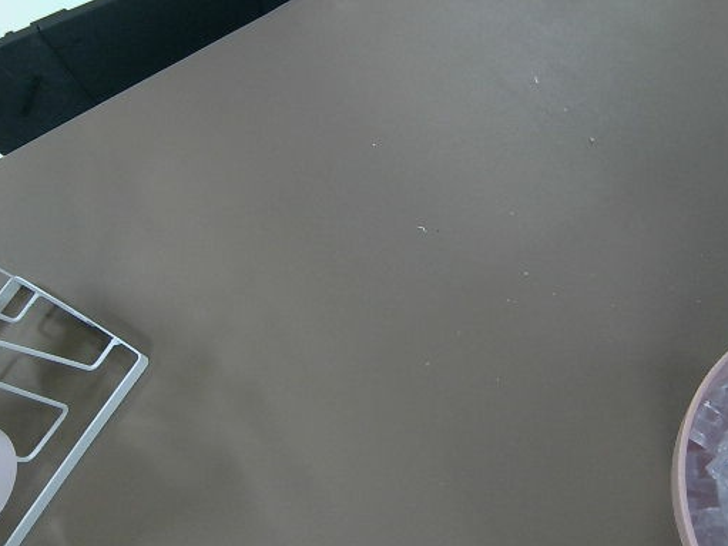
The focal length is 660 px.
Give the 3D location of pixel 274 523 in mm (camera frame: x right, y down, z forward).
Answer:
(-59, 164, 440)

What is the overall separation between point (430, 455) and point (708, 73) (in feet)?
1.25

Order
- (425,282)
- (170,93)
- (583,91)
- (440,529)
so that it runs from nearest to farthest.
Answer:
(440,529) → (425,282) → (583,91) → (170,93)

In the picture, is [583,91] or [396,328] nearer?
[396,328]

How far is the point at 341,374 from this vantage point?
0.47 m

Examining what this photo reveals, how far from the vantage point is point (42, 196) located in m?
0.56

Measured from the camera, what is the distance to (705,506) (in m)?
0.35

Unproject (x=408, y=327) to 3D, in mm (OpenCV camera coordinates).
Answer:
(32, 39, 479)

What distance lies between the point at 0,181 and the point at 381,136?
0.32 metres

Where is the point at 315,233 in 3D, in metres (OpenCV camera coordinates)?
(-0.038, -0.031, 0.516)

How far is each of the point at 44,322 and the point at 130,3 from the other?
0.28 m

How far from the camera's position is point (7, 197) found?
559 millimetres

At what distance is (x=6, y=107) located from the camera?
2.004 feet

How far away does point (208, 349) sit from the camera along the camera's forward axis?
0.49 metres

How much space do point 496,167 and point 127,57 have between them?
35.8cm

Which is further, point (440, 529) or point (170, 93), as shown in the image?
point (170, 93)

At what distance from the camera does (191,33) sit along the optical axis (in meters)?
0.62

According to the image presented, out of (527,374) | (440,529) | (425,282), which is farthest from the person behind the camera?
(425,282)

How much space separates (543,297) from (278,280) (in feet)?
0.65

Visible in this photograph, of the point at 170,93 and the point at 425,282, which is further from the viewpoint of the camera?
the point at 170,93

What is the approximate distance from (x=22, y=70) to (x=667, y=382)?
583 mm

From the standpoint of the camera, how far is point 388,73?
56.4cm

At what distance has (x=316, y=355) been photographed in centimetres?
47.9
